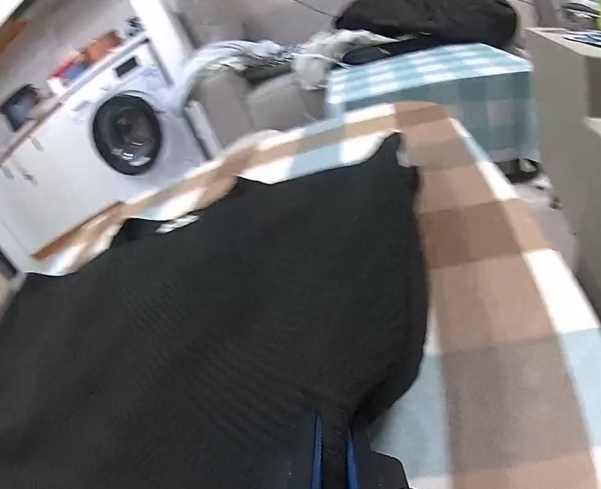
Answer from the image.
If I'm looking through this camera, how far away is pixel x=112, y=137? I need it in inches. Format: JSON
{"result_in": 79.4}
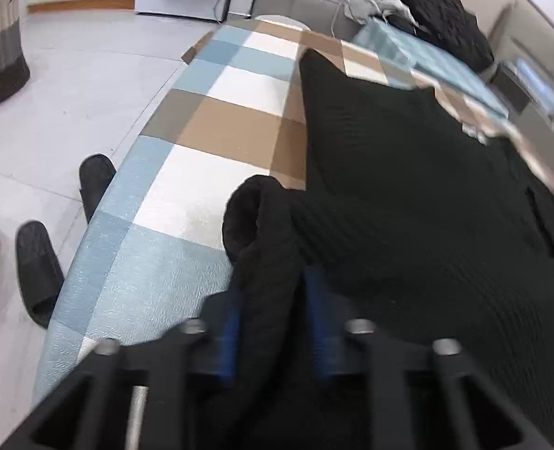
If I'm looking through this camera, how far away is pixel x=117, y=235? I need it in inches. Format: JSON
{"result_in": 5.5}
